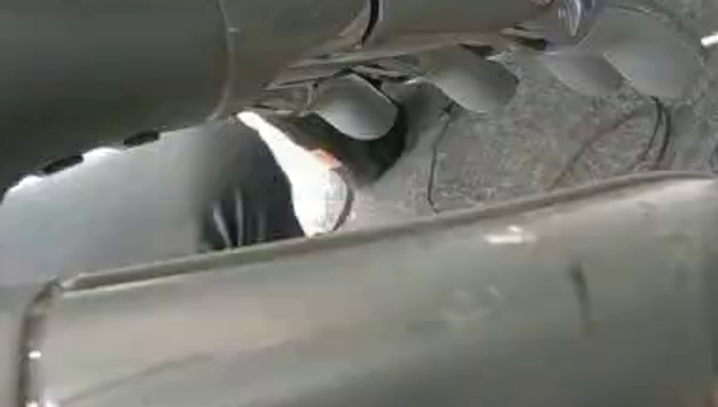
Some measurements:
<question>Depth-wise, the point at <239, 143> or the point at <516, 126>: which comes first?</question>
<answer>The point at <239, 143>.</answer>
<question>Where along the depth axis is the point at <460, 190>, counting from the camera in meters?</question>
<answer>1.146 m.</answer>
<question>What's the distance from my viewpoint to the point at <276, 190> in meters?</question>
<answer>0.759 m.</answer>
<question>From the camera's point of view, which is nearer: the point at <567, 105> or the point at <128, 226>?</question>
<answer>The point at <128, 226>.</answer>
<question>What is the depth value of the point at <240, 156> in meters?</question>
<answer>0.742 m.</answer>
<question>Could you tell me how far apart the point at <460, 190> and the point at <239, 143> really are in meters?</question>
<answer>0.472 m.</answer>
